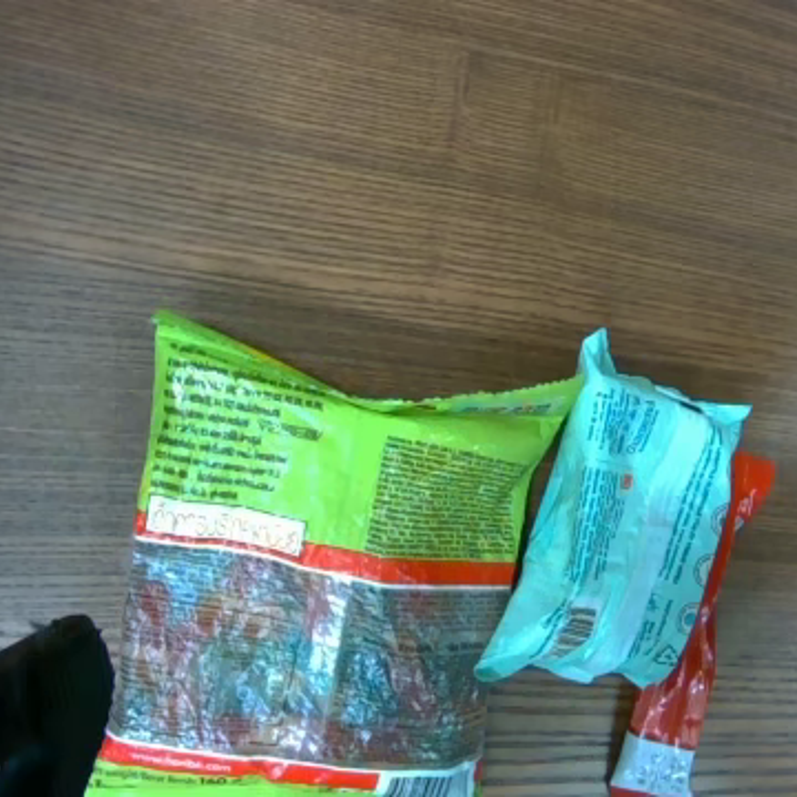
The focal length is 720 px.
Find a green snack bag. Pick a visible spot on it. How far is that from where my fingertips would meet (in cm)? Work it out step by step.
Where the fingertips would meet: pixel (465, 655), depth ≈ 9.5 cm
Green snack bag: pixel (328, 516), depth ≈ 23.0 cm
Ahead = object depth − fingertip depth = 23.0 − 9.5 = 13.5 cm
Right of the fingertips ≈ -4.5 cm
Down from the fingertips ≈ 0.3 cm
Straight-line distance = √(ahead² + right² + down²) = √(13.5² + (-4.5)² + 0.3²) = 14.2 cm
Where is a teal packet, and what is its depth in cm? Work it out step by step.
Position in the image: (598, 618)
Opposite edges: (573, 679), (669, 389)
Apparent size = √((669 − 573)² + (679 − 389)²) = 305 px
Physical size ≈ 11.0 cm
Depth = focal length × physical size ÷ apparent size = 720 × 11.0 ÷ 305 = 26.0 cm
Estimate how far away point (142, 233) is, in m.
0.24
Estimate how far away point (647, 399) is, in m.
0.25
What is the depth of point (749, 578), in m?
0.31
